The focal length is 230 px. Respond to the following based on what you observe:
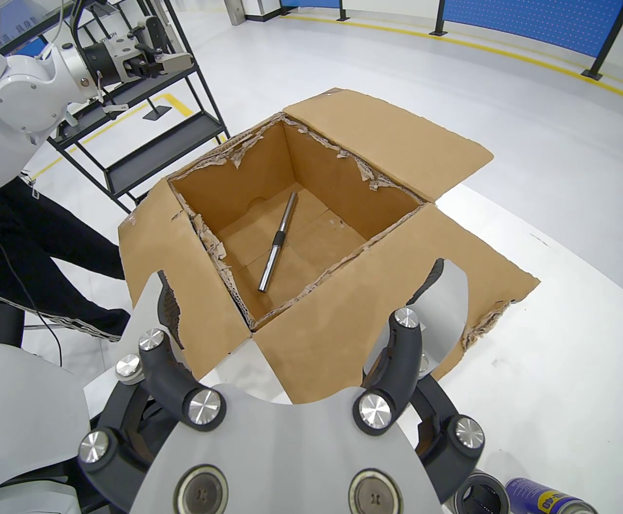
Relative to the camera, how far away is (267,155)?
1.416ft

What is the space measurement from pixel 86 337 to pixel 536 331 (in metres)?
1.910

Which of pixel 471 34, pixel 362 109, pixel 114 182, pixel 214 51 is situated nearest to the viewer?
pixel 362 109

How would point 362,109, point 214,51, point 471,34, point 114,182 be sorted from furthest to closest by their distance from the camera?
1. point 214,51
2. point 471,34
3. point 114,182
4. point 362,109

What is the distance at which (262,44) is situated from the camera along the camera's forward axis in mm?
2967

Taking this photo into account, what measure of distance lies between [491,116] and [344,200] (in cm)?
182.2

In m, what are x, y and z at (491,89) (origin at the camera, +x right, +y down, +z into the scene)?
(1.448, -1.229, 1.592)

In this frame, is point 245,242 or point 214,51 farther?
point 214,51

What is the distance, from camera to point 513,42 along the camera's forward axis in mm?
1816

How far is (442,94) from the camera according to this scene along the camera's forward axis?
1663 mm

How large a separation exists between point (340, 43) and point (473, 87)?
1.633 metres

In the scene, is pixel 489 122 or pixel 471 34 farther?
pixel 471 34

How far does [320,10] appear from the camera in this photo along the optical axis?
3.241 m

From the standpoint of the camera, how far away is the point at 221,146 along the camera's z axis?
1.258 ft

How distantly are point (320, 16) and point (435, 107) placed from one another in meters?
2.844

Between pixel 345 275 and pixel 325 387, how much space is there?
3.93 inches

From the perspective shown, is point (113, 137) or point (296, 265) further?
point (113, 137)

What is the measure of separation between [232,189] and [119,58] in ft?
0.802

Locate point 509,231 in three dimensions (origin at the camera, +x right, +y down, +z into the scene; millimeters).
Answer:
(352, -36, 368)

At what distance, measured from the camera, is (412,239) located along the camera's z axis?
0.235 metres

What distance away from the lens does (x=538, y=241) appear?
13.72 inches

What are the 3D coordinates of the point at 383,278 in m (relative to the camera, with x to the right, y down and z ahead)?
(0.080, 0.024, 0.224)

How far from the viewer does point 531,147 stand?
1.268 meters
